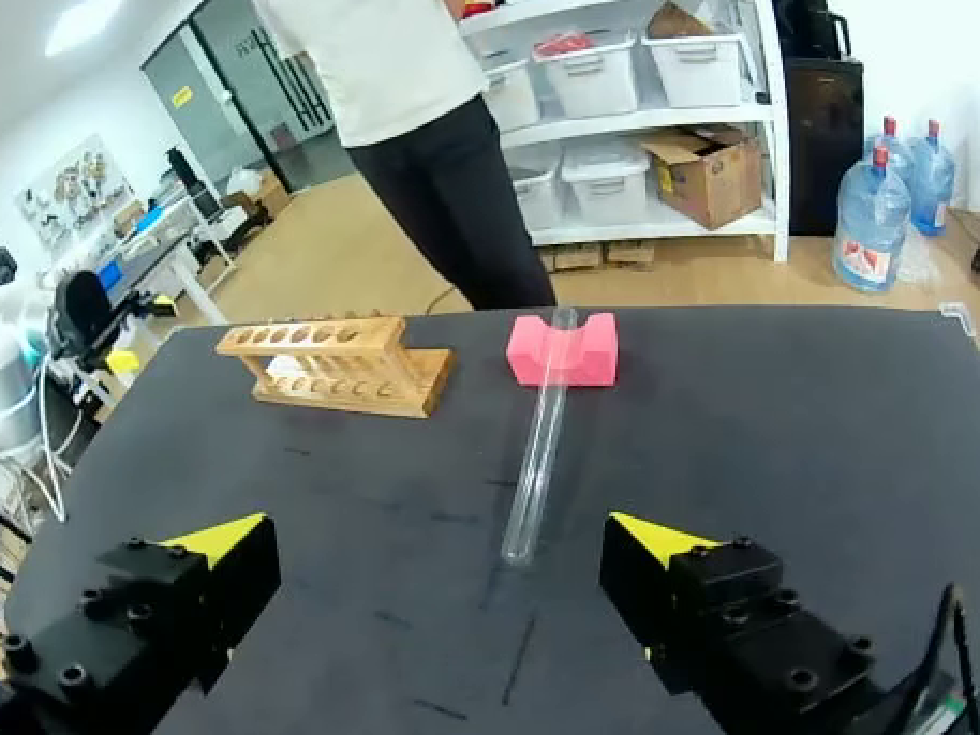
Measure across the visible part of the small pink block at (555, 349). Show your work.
True size ≈ 8.2 cm
Edges: (509, 349), (616, 349)
Size in pixels = 616 − 509 = 107 px
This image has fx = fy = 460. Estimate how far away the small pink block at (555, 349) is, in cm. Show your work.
Depth = focal length × true size / size in pixels = 460 × 8.2 / 107 = 35.3 cm
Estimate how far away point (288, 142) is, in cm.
375.1
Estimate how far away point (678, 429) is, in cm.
28.6
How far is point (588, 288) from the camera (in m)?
1.571
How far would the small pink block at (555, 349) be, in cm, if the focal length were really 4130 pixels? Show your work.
Depth = focal length × true size / size in pixels = 4130 × 8.2 / 107 = 316.5 cm
